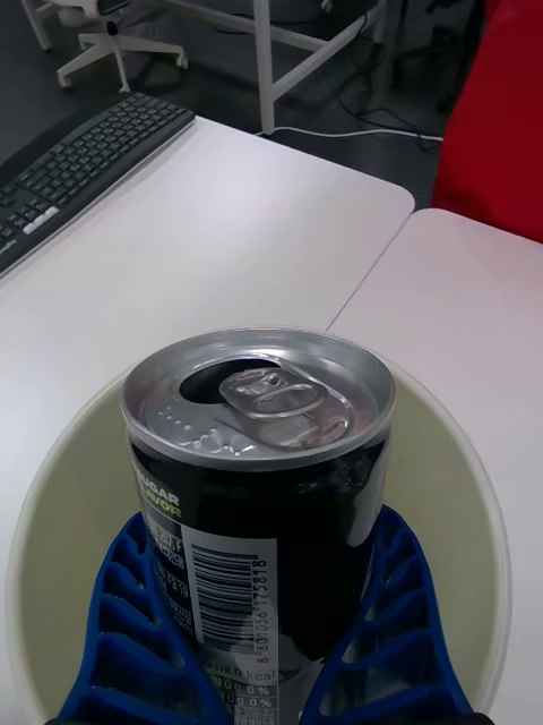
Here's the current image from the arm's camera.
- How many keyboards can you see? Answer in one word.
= One
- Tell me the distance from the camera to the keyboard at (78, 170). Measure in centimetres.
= 64.8
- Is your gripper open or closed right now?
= Partly open, around an object
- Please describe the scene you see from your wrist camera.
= A mostly black drink can with a silver top is between my blue gripper fingers, above a round cream-coloured container. Around it are white tabletops with a dark keyboard on the left. In the background there are a white-based office chair, some cables on the dark floor and something bright red on the right.
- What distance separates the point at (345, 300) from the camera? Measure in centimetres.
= 53.0
